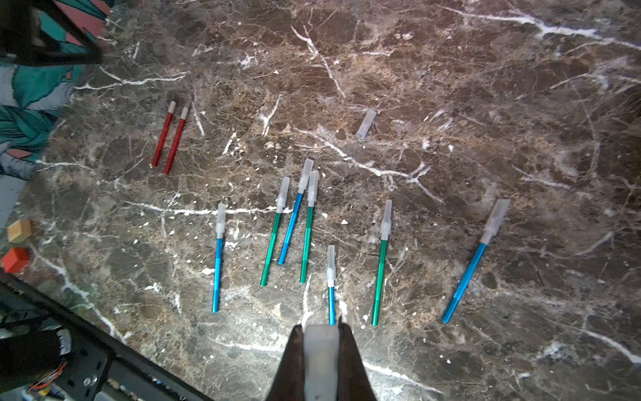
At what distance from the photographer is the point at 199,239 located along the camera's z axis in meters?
0.343

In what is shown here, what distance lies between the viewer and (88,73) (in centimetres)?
48.1

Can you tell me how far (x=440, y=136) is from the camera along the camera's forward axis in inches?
11.70

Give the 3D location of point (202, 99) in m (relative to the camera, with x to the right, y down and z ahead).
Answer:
(-0.204, -0.177, 0.399)

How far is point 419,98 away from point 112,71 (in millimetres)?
601

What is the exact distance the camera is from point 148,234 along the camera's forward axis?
1.196 feet

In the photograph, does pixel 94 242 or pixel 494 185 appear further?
pixel 94 242

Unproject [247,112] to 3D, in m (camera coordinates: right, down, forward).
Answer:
(-0.115, -0.145, 0.372)

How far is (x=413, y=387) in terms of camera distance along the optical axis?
9.78 inches

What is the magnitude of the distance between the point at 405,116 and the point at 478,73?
109 millimetres

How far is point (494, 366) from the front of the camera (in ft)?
0.777

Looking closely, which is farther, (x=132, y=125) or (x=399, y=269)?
(x=132, y=125)

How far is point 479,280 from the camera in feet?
0.838

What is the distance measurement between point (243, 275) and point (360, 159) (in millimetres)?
224

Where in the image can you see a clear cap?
(320, 354)

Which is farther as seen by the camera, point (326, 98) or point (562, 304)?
point (326, 98)

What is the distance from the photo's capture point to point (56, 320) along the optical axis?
14.21 inches

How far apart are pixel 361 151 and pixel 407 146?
0.201ft
